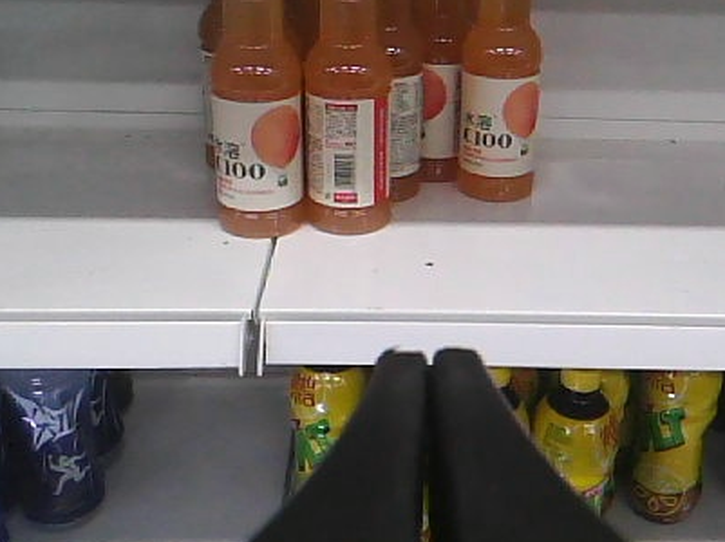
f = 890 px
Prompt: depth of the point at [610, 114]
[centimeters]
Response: 85.4 centimetres.

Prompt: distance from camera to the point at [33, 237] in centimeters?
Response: 66.2 centimetres.

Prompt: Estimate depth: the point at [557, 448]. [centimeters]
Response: 69.4 centimetres.

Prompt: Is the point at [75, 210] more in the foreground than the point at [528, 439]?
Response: No.

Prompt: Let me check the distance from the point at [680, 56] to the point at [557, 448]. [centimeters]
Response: 39.7 centimetres.

